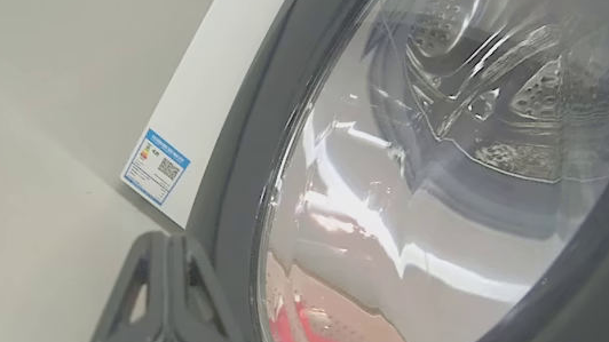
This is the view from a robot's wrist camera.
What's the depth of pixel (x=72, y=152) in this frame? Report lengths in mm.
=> I'd estimate 659 mm.
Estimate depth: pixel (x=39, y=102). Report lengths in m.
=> 0.661 m from the camera.
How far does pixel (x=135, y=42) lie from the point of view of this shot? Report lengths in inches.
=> Estimated at 32.9 in.
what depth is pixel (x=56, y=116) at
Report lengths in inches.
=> The depth is 26.4 in.
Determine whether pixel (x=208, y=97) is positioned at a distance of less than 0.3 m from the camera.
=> No
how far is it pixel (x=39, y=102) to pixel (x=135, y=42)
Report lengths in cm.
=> Just about 21.9 cm.
